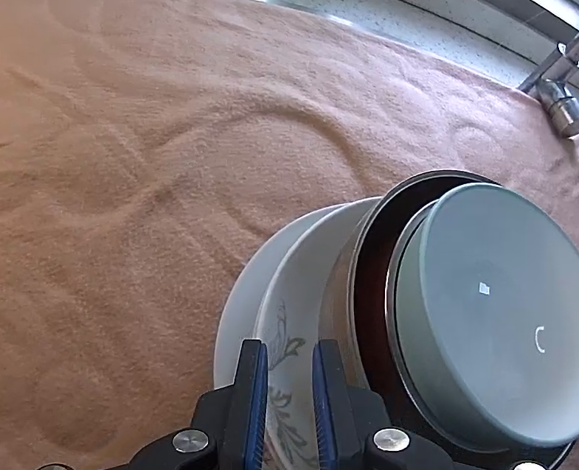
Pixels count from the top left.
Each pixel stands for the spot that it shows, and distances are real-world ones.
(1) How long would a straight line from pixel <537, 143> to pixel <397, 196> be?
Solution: 33.1 cm.
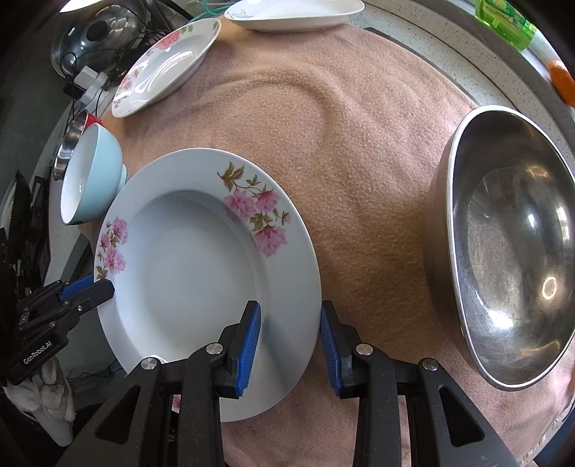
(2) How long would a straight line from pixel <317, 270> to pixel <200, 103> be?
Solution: 19.3 cm.
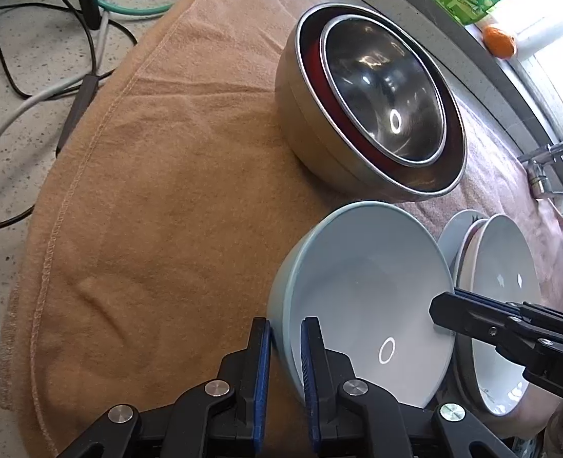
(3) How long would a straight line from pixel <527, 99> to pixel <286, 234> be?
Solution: 67.5 cm.
